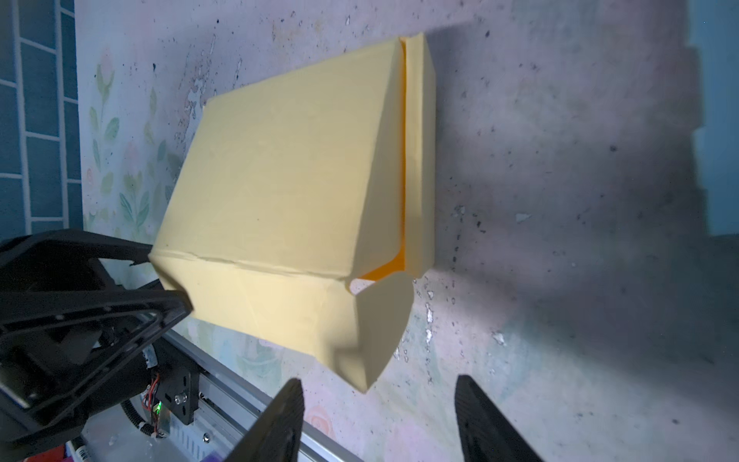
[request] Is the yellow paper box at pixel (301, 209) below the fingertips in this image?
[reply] no
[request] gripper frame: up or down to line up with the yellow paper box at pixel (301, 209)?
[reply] up
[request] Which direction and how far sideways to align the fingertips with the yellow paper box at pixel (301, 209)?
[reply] left: 3.0 centimetres
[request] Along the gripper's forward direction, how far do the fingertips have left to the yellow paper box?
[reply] 4.3 centimetres
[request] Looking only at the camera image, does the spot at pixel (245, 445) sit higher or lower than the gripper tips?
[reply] lower
